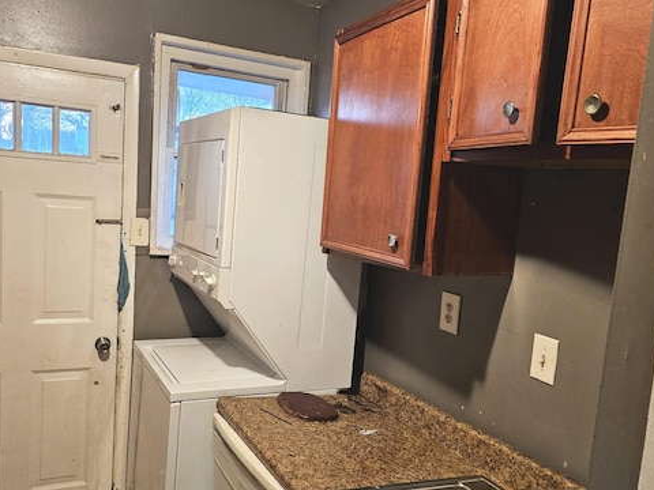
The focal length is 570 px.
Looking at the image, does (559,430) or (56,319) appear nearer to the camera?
(559,430)

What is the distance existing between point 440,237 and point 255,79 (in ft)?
4.93

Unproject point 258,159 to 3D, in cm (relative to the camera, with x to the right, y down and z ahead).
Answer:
(-23, -29, 191)

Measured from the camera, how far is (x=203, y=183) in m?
2.07

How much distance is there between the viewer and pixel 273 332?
202 cm

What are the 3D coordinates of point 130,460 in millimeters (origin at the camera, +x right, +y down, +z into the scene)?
(-867, 951, 2446)

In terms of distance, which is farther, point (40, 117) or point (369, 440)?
point (40, 117)

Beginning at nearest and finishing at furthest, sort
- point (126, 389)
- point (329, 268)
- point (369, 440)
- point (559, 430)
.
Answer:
point (559, 430) < point (369, 440) < point (329, 268) < point (126, 389)

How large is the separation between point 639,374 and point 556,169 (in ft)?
3.34

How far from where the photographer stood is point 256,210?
1.94 metres

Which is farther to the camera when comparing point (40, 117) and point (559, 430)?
point (40, 117)

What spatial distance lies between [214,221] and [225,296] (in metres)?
0.27

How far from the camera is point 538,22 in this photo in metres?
1.16

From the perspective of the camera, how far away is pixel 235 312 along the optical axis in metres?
1.96

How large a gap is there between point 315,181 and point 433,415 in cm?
88

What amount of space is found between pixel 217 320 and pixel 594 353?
1.62 metres

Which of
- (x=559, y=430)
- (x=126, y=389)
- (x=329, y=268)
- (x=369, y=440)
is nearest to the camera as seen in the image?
(x=559, y=430)

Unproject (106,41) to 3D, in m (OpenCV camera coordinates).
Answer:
(-0.90, -0.83, 2.31)

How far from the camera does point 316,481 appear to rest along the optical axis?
4.73 feet

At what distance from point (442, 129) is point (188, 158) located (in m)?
1.14

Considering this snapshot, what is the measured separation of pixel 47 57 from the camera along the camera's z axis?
7.24ft

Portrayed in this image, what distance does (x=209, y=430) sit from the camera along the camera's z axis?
194cm

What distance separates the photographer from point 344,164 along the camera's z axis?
6.12 ft
